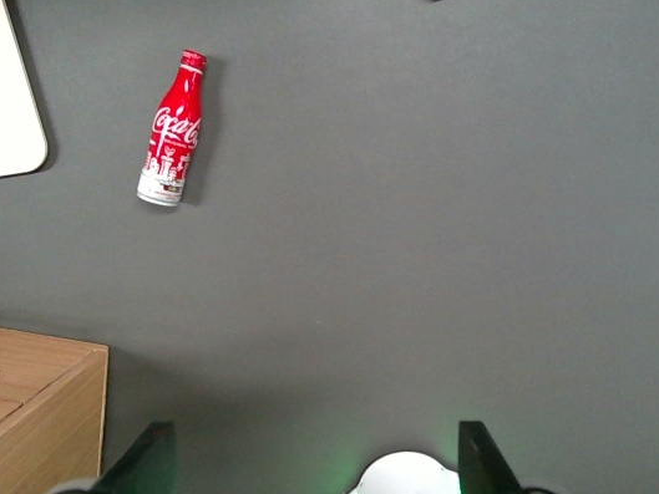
[request] Check which of pixel [528, 238] and the cabinet at [14, 414] is farther from the camera.
[reply] pixel [528, 238]
[request] Need to know if the red bottle at [171, 127] is further from the camera than pixel [221, 431]. Write 1 for yes and 0 for no.
[reply] 0
[request] How far would I have to move to get from the red bottle at [171, 127] to the cabinet at [14, 414] in a straight line? I need it in m. Digits only.
[reply] 0.368
[request] Need depth of pixel [396, 158] from the camera. I need it in m. Digits only.
[reply] 0.629
[request] Estimate the camera's range to pixel [285, 146]. I need it in m. Digits only.
[reply] 0.629
[request] How far off is pixel [344, 208] from whoever took this picture? I need it in m. Digits only.
[reply] 0.644
[request] is pixel [404, 153] closer than 1.3 meters to the camera
Write 1 for yes and 0 for no.
[reply] 1
